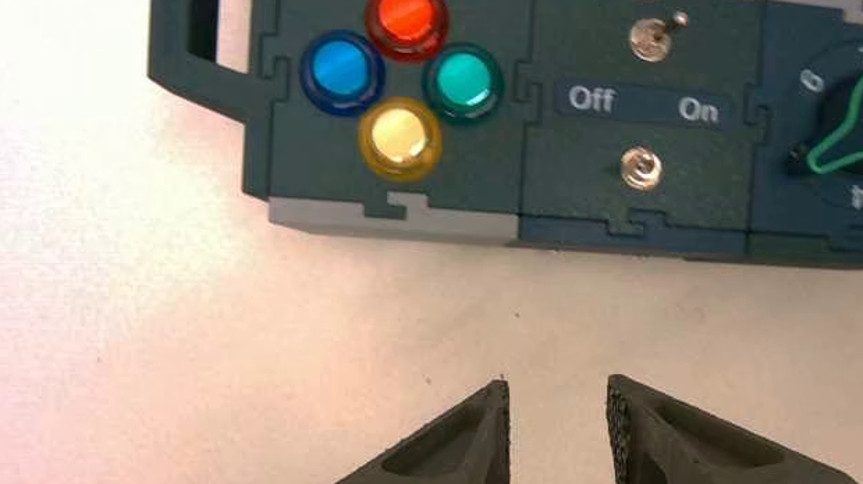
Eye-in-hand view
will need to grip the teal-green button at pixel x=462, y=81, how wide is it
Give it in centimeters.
Somewhere near 3.0 centimeters.

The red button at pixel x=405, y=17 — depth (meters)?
Close to 0.231 meters.

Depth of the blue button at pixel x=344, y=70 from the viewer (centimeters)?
The depth is 23.0 centimeters.

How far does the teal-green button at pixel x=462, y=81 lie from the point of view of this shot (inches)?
The camera is 9.2 inches from the teal-green button at pixel x=462, y=81.

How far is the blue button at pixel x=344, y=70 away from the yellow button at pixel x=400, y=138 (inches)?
It's about 1.3 inches.

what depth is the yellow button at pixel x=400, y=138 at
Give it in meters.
I'd estimate 0.234 meters.

